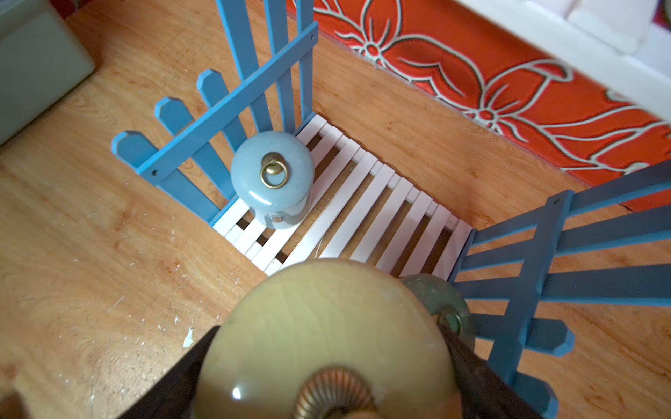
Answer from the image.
Operator: What depth would a depth sensor at the camera report for the spot at pixel (183, 404)? Report lengths in mm.
Robot: 68
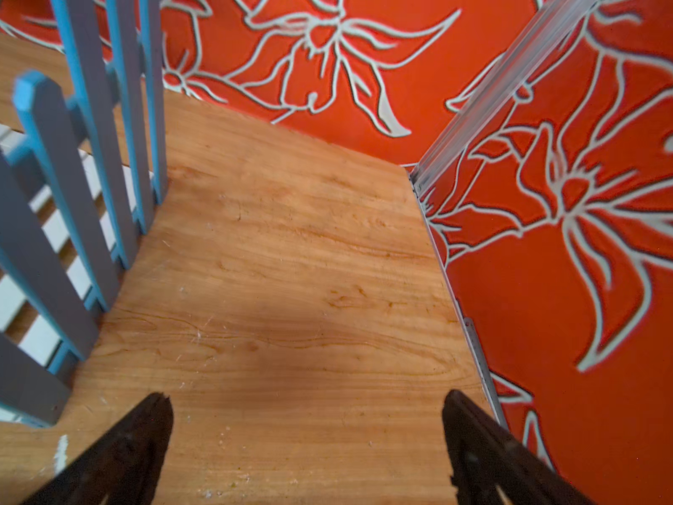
Operator: What depth would a depth sensor at the camera report for the spot at pixel (627, 386)? Report lengths in mm.
Robot: 297
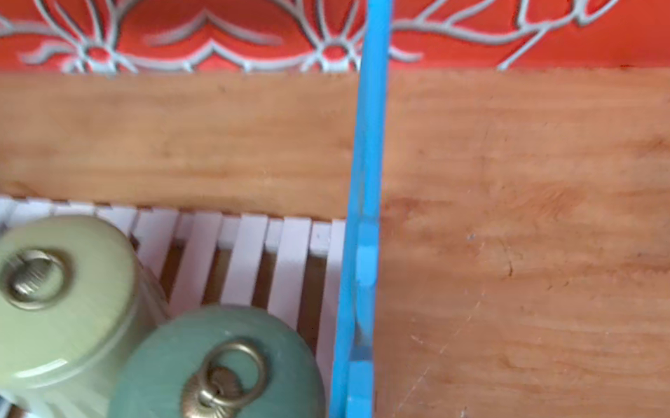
Operator: What depth would a depth sensor at the camera report for the spot at pixel (516, 131)? Report lengths in mm.
Robot: 398
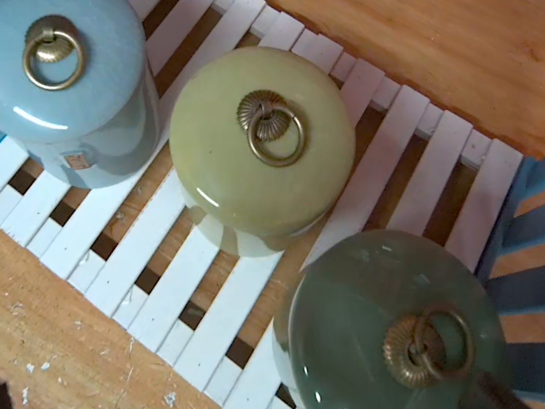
Operator: What depth would a depth sensor at the camera report for the spot at pixel (344, 370)? Report lengths in mm.
Robot: 177
